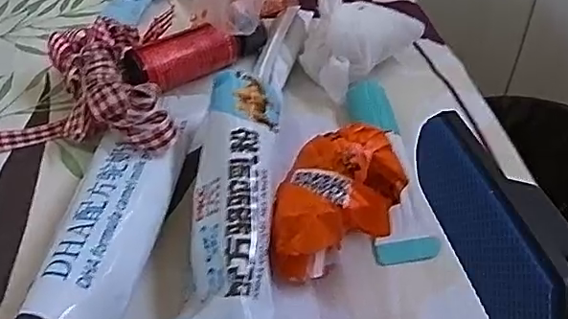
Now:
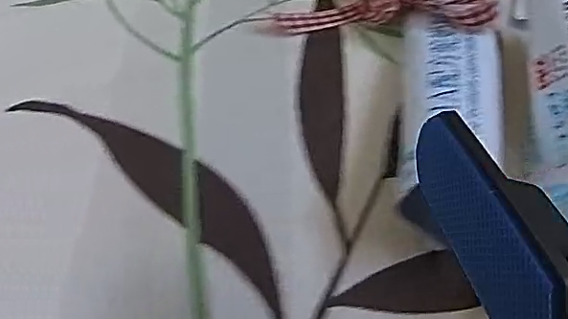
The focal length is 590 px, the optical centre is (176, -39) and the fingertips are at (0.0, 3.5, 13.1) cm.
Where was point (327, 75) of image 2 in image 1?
[20, 192]
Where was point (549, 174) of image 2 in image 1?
[193, 308]
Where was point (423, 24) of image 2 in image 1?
[110, 145]
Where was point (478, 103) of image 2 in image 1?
[110, 239]
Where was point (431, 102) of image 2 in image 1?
[65, 236]
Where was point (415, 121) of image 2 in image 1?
[50, 251]
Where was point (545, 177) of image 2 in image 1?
[189, 311]
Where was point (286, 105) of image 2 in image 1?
out of view
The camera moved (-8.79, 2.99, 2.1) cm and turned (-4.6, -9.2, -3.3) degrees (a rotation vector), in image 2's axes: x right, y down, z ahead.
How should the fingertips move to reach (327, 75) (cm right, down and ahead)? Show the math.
Match in image 1: (20, 192)
Lens distortion: too large to triangulate
Depth by eye ~ 21.0 cm
Right of the camera ~ 5.6 cm
Down from the camera ~ 4.2 cm
From the fingertips = (right, down, depth) - fingertips = (5.6, 4.2, 21.0) - (0.0, 3.5, 13.1) = (5.6, 0.7, 7.9) cm
Would closing now pinch that exact spot? no
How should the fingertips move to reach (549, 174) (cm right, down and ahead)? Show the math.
Match in image 1: (193, 308)
Lens distortion: too large to triangulate
Depth by eye ~ 14.4 cm
Right of the camera ~ 11.3 cm
Down from the camera ~ 6.5 cm
From the fingertips = (right, down, depth) - fingertips = (11.3, 6.5, 14.4) - (0.0, 3.5, 13.1) = (11.3, 3.0, 1.3) cm
Would closing now pinch that exact spot? no
